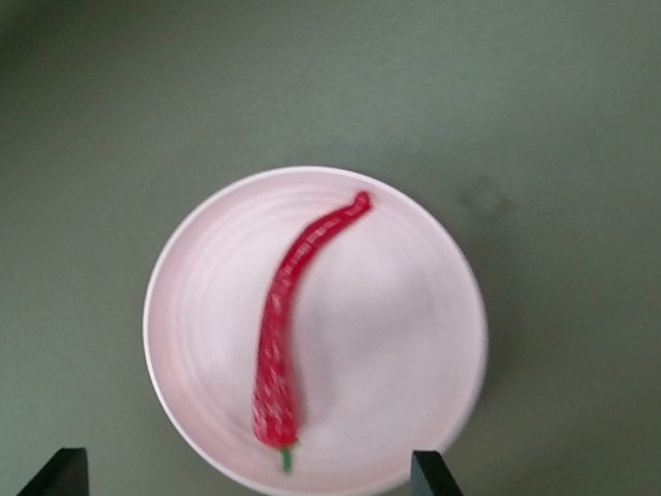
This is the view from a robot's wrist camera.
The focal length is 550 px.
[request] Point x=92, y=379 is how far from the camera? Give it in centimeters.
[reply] 35.2 cm
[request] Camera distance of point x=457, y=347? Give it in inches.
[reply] 12.6 in
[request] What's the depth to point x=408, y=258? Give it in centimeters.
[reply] 32.6 cm
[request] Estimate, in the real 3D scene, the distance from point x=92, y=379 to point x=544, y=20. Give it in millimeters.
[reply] 352 mm
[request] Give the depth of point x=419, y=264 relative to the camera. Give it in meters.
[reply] 0.325 m
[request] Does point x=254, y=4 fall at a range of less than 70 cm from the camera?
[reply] yes
